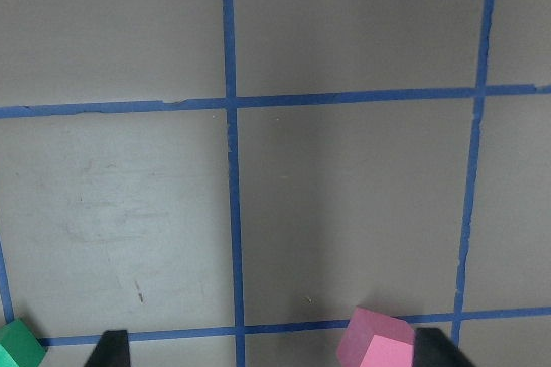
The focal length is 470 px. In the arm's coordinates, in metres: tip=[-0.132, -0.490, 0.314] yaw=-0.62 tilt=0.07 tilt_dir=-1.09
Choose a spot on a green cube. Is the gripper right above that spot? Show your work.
Green cube: pixel (1, 363)
Spot straight below the gripper: (235, 187)
Error right in the image ≈ -0.231 m
Error up in the image ≈ -0.160 m
Image right, in the arm's axes = (cos(yaw), sin(yaw)) = (cos(-0.62), sin(-0.62)) = (0.814, -0.581)
Image up, in the arm's axes = (-sin(yaw), cos(yaw)) = (0.581, 0.814)
Move = error right * image right + error up * image up = -0.231 * (0.814, -0.581) + (-0.160) * (0.581, 0.814) = (-0.281, 0.004) m
Goal = tip + move = (-0.132, -0.490) + (-0.281, 0.004) = (-0.413, -0.486) m
Length of the move = sqrt((-0.281)^2 + 0.004^2) = 0.281 m
Lined up (within 0.02 m)? 0.281 >= 0.02, so no
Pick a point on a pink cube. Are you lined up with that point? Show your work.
Pink cube: pixel (377, 343)
Spot straight below the gripper: (235, 187)
Error right in the image ≈ 0.132 m
Error up in the image ≈ -0.145 m
Image right, in the arm's axes = (cos(yaw), sin(yaw)) = (cos(-0.62), sin(-0.62)) = (0.814, -0.581)
Image up, in the arm's axes = (-sin(yaw), cos(yaw)) = (0.581, 0.814)
Move = error right * image right + error up * image up = 0.132 * (0.814, -0.581) + (-0.145) * (0.581, 0.814) = (0.023, -0.195) m
Goal = tip + move = (-0.132, -0.490) + (0.023, -0.195) = (-0.109, -0.685) m
Length of the move = sqrt(0.023^2 + (-0.195)^2) = 0.196 m
Lined up (within 0.02 m)? 0.196 >= 0.02, so no
